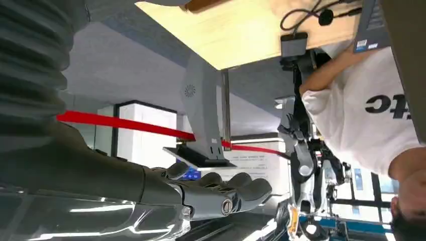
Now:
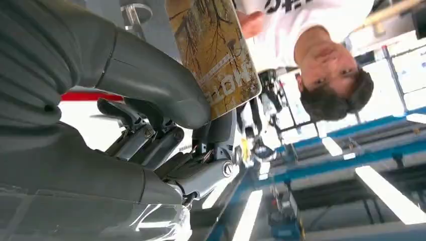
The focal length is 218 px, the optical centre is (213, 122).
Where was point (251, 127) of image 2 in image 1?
[309, 202]
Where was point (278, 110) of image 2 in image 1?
[339, 182]
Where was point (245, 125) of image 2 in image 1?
[303, 198]
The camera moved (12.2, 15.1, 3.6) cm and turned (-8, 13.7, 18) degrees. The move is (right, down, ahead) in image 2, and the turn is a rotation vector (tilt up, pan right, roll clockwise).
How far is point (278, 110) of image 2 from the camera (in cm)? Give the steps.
In image 1: (339, 182)
Lens distortion: small
With the camera's turn undone = (339, 182) rotated by (8, -13.7, -18) degrees = (282, 117)
Disparity in y = 117 - 110 = 7 px, too small to triangulate
Depth by eye ≈ 456.3 cm
